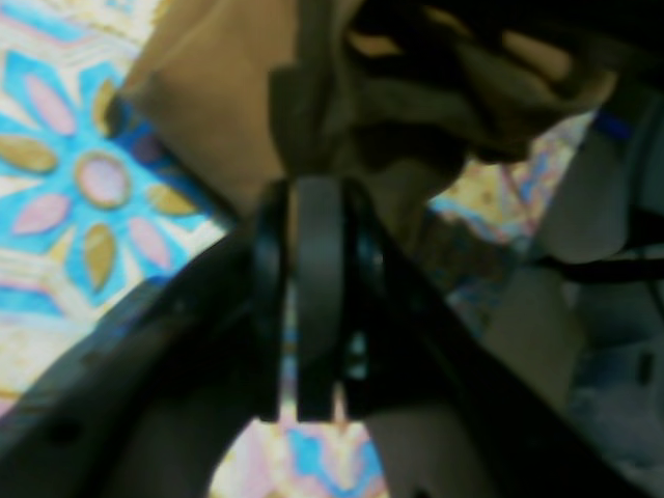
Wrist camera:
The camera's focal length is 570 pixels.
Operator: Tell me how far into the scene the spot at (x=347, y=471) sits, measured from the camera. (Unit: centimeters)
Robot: 19.8 cm.
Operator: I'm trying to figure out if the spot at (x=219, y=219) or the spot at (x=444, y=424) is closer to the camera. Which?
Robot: The spot at (x=444, y=424).
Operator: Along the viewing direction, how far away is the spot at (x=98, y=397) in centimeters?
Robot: 6.5 cm.
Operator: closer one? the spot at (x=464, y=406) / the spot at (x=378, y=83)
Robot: The spot at (x=464, y=406).
